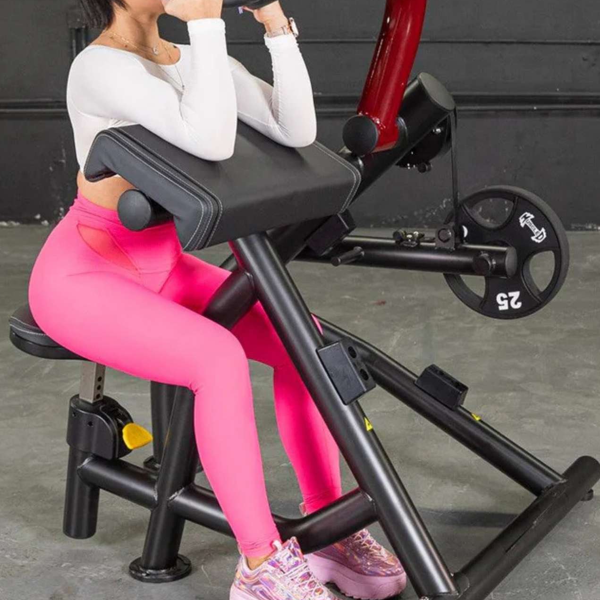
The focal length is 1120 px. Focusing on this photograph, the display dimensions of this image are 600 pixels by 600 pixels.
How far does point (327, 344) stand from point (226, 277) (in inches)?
10.2

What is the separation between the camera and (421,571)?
1850mm

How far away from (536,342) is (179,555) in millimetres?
1841

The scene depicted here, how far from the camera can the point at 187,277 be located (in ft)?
7.07

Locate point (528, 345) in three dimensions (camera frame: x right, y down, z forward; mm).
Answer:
(752, 150, 3700)

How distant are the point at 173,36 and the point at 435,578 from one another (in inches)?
181

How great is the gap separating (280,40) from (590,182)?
4.16m

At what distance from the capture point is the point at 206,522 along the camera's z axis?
2.05m

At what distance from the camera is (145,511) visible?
2487mm

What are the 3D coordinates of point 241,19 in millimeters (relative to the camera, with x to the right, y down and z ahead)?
(-314, -1509, 5968)

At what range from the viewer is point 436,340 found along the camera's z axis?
383cm

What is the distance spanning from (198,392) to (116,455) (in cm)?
38

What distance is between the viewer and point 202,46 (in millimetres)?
1762

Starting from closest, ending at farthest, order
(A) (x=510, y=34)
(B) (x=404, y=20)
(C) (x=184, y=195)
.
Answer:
(C) (x=184, y=195) < (B) (x=404, y=20) < (A) (x=510, y=34)

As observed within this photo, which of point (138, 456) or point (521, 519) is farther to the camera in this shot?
point (138, 456)

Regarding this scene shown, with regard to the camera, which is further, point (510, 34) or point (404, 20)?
point (510, 34)

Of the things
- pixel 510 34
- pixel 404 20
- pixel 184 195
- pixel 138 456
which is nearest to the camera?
pixel 184 195

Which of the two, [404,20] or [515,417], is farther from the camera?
[515,417]

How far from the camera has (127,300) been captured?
1897mm

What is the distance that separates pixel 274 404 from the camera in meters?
3.05

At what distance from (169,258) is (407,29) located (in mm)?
622

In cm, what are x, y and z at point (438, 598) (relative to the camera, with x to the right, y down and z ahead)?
(22, 48, 184)

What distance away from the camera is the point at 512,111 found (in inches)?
229
